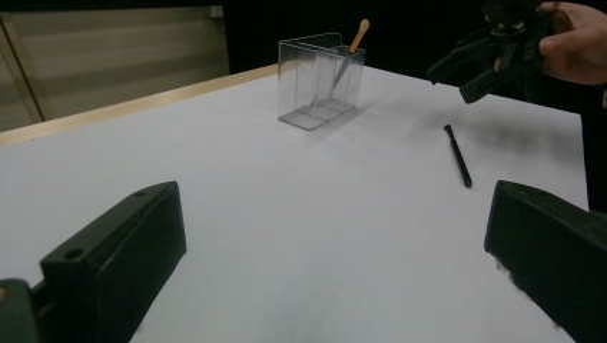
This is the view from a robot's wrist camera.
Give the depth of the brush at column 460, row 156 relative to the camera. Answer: 14.1 inches.
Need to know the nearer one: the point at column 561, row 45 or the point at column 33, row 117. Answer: The point at column 561, row 45.
